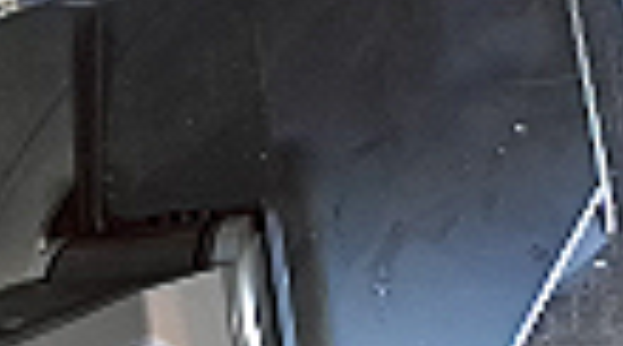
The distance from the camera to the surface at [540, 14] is 40.0 centimeters.
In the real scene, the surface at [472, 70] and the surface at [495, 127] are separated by 4.7 centimeters, point to point.
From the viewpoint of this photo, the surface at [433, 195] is 39.5 centimeters away.
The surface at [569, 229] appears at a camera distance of 37.7 centimeters.
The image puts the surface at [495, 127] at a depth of 39.5 centimeters.
